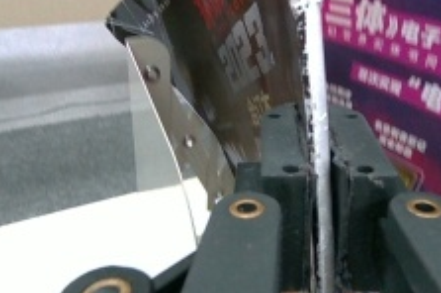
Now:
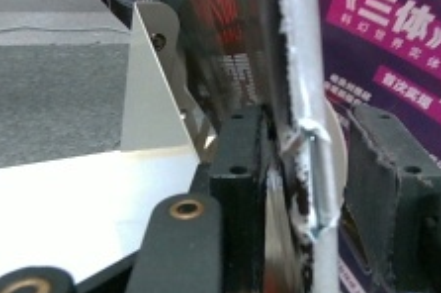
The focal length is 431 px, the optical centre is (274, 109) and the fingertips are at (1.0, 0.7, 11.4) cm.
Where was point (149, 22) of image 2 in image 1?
[140, 57]
